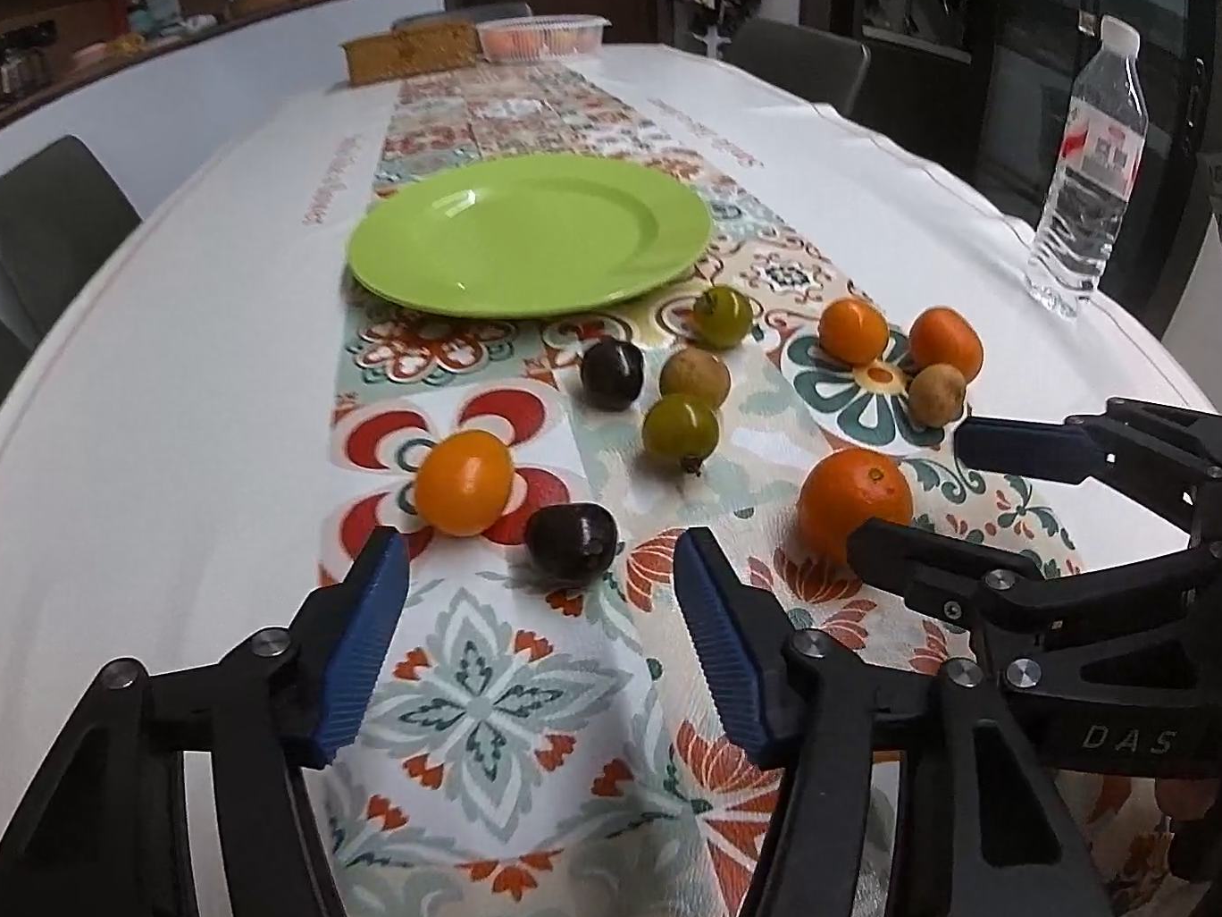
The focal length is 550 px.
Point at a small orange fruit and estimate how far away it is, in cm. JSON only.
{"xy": [464, 483], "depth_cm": 17.0}
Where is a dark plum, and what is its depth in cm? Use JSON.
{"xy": [572, 541], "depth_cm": 15.6}
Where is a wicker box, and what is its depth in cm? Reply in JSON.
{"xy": [414, 52], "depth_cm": 87.5}
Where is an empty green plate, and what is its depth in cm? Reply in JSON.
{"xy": [530, 235], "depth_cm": 32.7}
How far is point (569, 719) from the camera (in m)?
0.13
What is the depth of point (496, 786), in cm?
12.0
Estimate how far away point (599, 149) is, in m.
0.46
